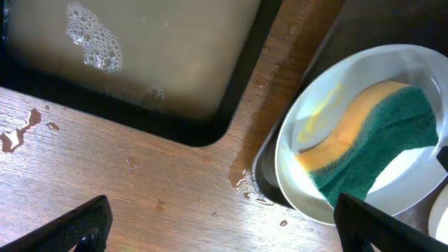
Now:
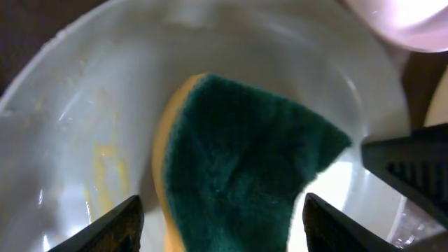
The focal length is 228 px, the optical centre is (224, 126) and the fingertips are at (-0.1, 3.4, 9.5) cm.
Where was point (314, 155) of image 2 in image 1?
[422, 138]
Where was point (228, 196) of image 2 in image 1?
[382, 131]
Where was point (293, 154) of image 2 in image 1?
[419, 131]
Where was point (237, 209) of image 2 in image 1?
[382, 138]
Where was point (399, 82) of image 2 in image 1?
out of view
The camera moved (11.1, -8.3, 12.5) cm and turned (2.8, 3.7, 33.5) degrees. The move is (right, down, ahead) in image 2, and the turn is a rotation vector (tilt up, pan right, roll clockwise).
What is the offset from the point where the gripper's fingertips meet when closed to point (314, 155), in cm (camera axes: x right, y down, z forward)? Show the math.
Same point in image 1: (422, 138)
Lens distortion: small
Corrected for the turn = (422, 138) rotated by (-2.8, -3.7, -33.5) degrees = (376, 47)
Parallax in y = 47 − 155 = -108 px
Pixels from centre = 47 − 126 = -79 px
Depth = (focal length × move down − pixels from centre × move ahead) / parallax = (228 × (-8.3) − (-79) × 12.5) / (-108) = (-1892.4 − (-987.5)) / (-108) = -904.9 / (-108) = 8.4 cm
Right of the camera = (x − centre x) × depth / focal length = (314 − 224) × 8.4 / 228 = 3.3 cm
Down from the camera = (y − centre y) × depth / focal length = (155 − 126) × 8.4 / 228 = 1.1 cm
From the fingertips = (right, down, depth) − fingertips = (3.3, 1.1, 8.4) − (-0.1, 3.4, 9.5) = (3.4, -2.3, -1.1) cm
Is that point where the fingertips would close? no
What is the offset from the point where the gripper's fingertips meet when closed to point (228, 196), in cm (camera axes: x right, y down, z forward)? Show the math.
Same point in image 1: (382, 131)
Lens distortion: small
Corrected for the turn = (382, 131) rotated by (-2.8, -3.7, -33.5) degrees = (342, 61)
Parallax in y = 61 − 196 = -135 px
Pixels from centre = 61 − 126 = -65 px
Depth = (focal length × move down − pixels from centre × move ahead) / parallax = (228 × (-8.3) − (-65) × 12.5) / (-135) = (-1892.4 − (-812.5)) / (-135) = -1079.9 / (-135) = 8.0 cm
Right of the camera = (x − centre x) × depth / focal length = (228 − 224) × 8.0 / 228 = 0.1 cm
Down from the camera = (y − centre y) × depth / focal length = (196 − 126) × 8.0 / 228 = 2.5 cm
From the fingertips = (right, down, depth) − fingertips = (0.1, 2.5, 8.0) − (-0.1, 3.4, 9.5) = (0.2, -0.9, -1.5) cm
Is that point where the fingertips would close? maybe
